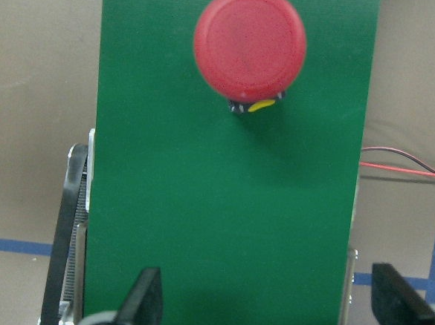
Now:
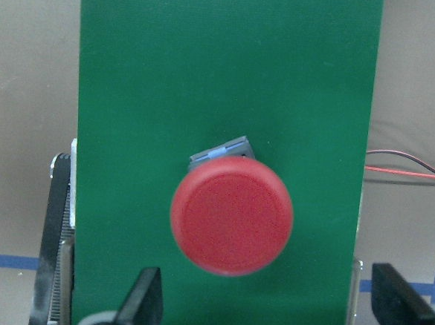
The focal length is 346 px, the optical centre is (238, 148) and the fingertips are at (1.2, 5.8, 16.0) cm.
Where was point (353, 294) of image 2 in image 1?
[347, 284]
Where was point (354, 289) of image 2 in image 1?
[348, 278]
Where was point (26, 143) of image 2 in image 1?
[44, 135]
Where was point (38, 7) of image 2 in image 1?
[59, 8]
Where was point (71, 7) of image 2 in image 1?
[89, 8]
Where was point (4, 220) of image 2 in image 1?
[21, 207]
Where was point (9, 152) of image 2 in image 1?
[27, 143]
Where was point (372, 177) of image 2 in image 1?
[369, 173]
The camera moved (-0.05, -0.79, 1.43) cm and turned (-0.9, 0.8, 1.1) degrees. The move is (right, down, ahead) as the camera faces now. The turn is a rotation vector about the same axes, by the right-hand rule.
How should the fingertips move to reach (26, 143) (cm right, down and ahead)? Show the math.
Match in image 1: (44, 135)
Lens distortion: small
Corrected for the turn = (44, 135) rotated by (0.9, -0.8, -1.1) degrees = (37, 133)
Disparity in x = 37 - 26 = 11 px
Pixels from centre = 37 - 238 = -201 px
Depth = (focal length * move right - pixels from centre * move ahead) / disparity = (346 * (-0.05) - (-201) * 1.43) / 11 = (-17.3 - (-287.43)) / 11 = 270.13 / 11 = 24.6 cm
Right of the camera = (x - centre x) * depth / focal length = (26 - 238) * 24.6 / 346 = -15.1 cm
Down from the camera = (y - centre y) * depth / focal length = (143 - 148) * 24.6 / 346 = -0.4 cm
Offset = (right, down, depth) - fingertips = (-15.1, -0.4, 24.6) - (1.2, 5.8, 16.0) = (-16.3, -6.2, 8.6) cm
If I closed now, would that point be between the fingertips? no
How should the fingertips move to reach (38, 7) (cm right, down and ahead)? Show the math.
Match in image 1: (59, 8)
Lens distortion: small
Corrected for the turn = (59, 8) rotated by (0.9, -0.8, -1.1) degrees = (49, 4)
Disparity in x = 49 - 38 = 11 px
Pixels from centre = 49 - 238 = -189 px
Depth = (focal length * move right - pixels from centre * move ahead) / disparity = (346 * (-0.05) - (-189) * 1.43) / 11 = (-17.3 - (-270.27)) / 11 = 252.97 / 11 = 23.0 cm
Right of the camera ≈ -13.4 cm
Down from the camera ≈ -9.5 cm
Offset = (right, down, depth) - fingertips = (-13.4, -9.5, 23.0) - (1.2, 5.8, 16.0) = (-14.6, -15.3, 7.0) cm
If I closed now, would that point be between the fingertips? no
